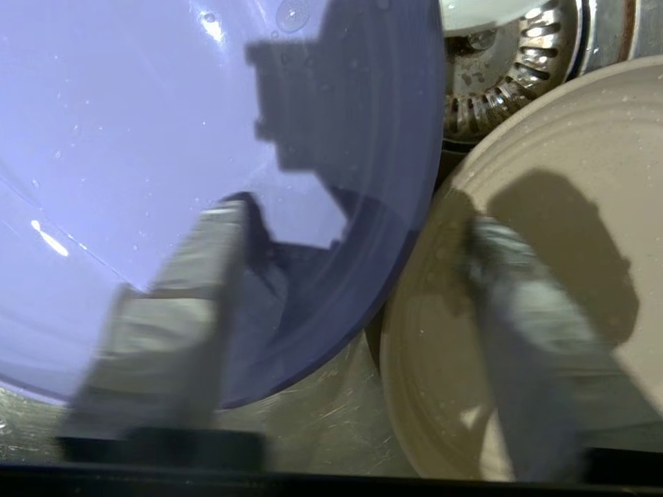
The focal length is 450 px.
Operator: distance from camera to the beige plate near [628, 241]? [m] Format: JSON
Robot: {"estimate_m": 0.178}
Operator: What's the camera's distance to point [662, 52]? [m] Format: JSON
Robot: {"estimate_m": 0.158}
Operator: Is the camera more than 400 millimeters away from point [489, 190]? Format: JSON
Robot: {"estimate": false}
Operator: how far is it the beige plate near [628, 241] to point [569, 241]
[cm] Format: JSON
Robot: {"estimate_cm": 2.5}
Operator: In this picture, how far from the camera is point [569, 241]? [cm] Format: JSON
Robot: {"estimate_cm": 17.5}
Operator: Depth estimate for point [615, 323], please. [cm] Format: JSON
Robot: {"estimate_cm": 18.9}
